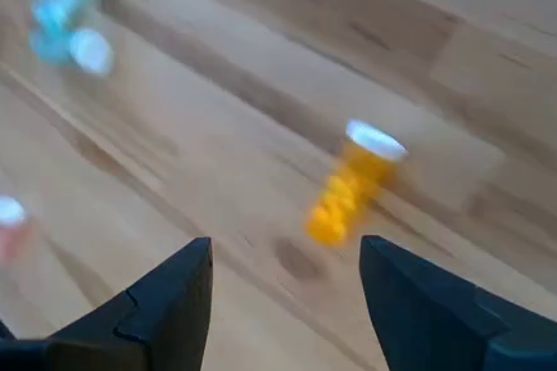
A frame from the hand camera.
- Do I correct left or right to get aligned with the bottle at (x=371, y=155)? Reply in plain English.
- The side of the gripper that the bottle at (x=371, y=155) is on is the right.
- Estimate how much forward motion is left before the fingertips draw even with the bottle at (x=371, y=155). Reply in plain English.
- Only counting the approach direction, the bottle at (x=371, y=155) is forward of the fingertip plane by 108 millimetres.
